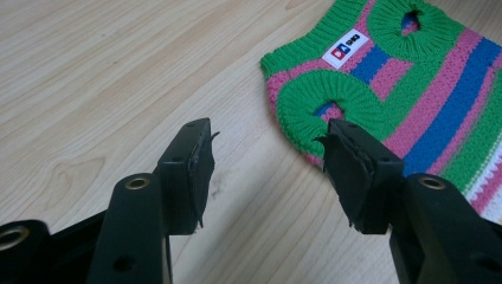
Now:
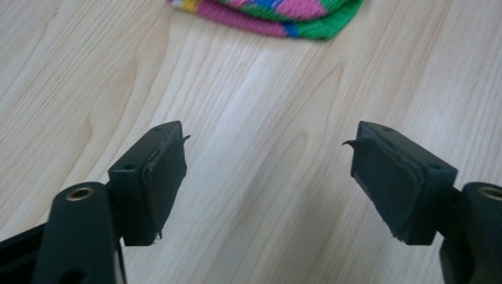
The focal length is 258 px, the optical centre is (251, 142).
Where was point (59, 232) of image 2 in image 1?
on the gripper
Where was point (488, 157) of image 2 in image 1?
out of view
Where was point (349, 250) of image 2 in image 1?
out of view
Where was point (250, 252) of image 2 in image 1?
out of view
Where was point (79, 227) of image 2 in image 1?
on the gripper
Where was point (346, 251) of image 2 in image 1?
out of view
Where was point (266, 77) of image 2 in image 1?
out of view
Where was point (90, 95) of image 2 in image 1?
out of view
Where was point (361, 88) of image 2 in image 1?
out of view
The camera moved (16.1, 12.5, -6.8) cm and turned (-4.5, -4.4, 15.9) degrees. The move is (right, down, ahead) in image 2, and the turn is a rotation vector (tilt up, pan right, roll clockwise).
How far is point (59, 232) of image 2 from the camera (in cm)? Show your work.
In image 1: it moves with the camera, so can't triangulate
Depth: about 5.8 cm
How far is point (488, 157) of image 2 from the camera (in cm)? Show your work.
In image 1: out of view, so can't triangulate
Depth: about 12.4 cm
